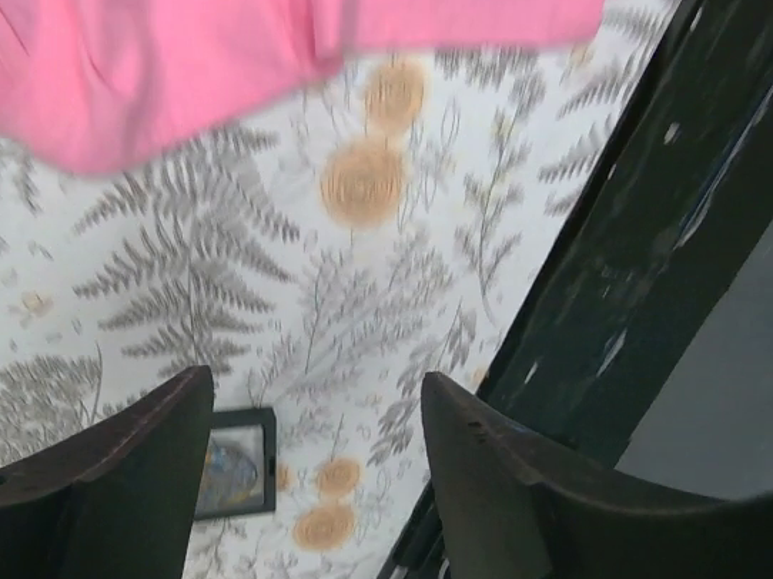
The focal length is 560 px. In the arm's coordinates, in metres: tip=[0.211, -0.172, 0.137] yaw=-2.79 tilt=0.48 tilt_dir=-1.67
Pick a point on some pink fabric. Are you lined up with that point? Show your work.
Pink fabric: pixel (100, 66)
Spot straight below the gripper: (257, 239)
Error right in the image ≈ -0.057 m
Error up in the image ≈ 0.075 m
Image right, in the arm's axes = (cos(yaw), sin(yaw)) = (cos(-2.79), sin(-2.79)) = (-0.939, -0.344)
Image up, in the arm's axes = (-sin(yaw), cos(yaw)) = (0.344, -0.939)
Move = error right × image right + error up × image up = -0.057 × (-0.939, -0.344) + 0.075 × (0.344, -0.939) = (0.079, -0.051) m
Target = tip + move = (0.211, -0.172) + (0.079, -0.051) = (0.290, -0.223) m
Length of the move = √(0.079² + (-0.051)²) = 0.094 m
Lined up (within 0.02 m)? 0.094 ≥ 0.02, so no
